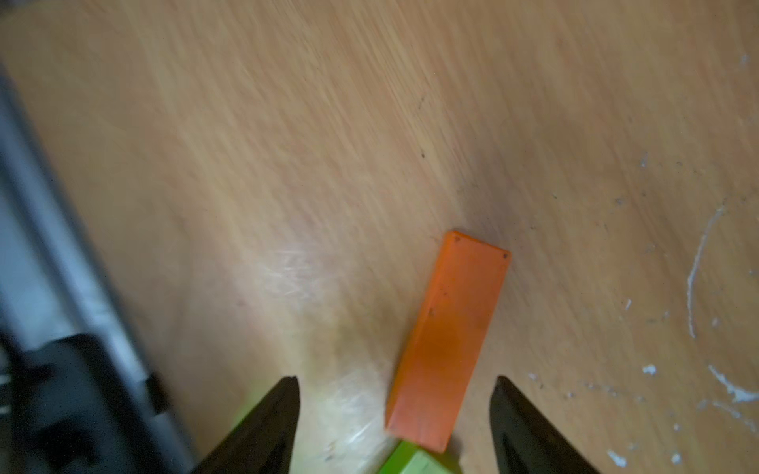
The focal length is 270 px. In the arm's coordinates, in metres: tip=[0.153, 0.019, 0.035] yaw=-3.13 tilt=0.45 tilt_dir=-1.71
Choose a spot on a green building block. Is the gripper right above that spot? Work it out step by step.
Green building block: at (409, 459)
Spot straight below the gripper: (384, 351)
Gap right in the image ≈ 0.011 m
Gap up in the image ≈ -0.042 m
Image right, in the arm's axes = (cos(yaw), sin(yaw)) = (cos(-3.13), sin(-3.13)) = (-1.000, -0.012)
Image up, in the arm's axes = (-sin(yaw), cos(yaw)) = (0.012, -1.000)
Move = gap right × image right + gap up × image up = 0.011 × (-1.000, -0.012) + (-0.042) × (0.012, -1.000) = (-0.012, 0.042) m
Target = tip + move = (0.153, 0.019) + (-0.012, 0.042) = (0.141, 0.061) m
Distance to move = √((-0.012)² + 0.042²) = 0.044 m
Lined up (within 0.02 m)? 0.044 ≥ 0.02, so no
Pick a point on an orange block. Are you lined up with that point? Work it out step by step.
Orange block: at (441, 354)
Spot straight below the gripper: (384, 351)
Gap right in the image ≈ 0.024 m
Gap up in the image ≈ 0.004 m
Image right, in the arm's axes = (cos(yaw), sin(yaw)) = (cos(-3.13), sin(-3.13)) = (-1.000, -0.012)
Image up, in the arm's axes = (-sin(yaw), cos(yaw)) = (0.012, -1.000)
Move = gap right × image right + gap up × image up = 0.024 × (-1.000, -0.012) + 0.004 × (0.012, -1.000) = (-0.024, -0.004) m
Target = tip + move = (0.153, 0.019) + (-0.024, -0.004) = (0.129, 0.015) m
Distance to move = √((-0.024)² + (-0.004)²) = 0.024 m
Lined up (within 0.02 m)? 0.024 ≥ 0.02, so no
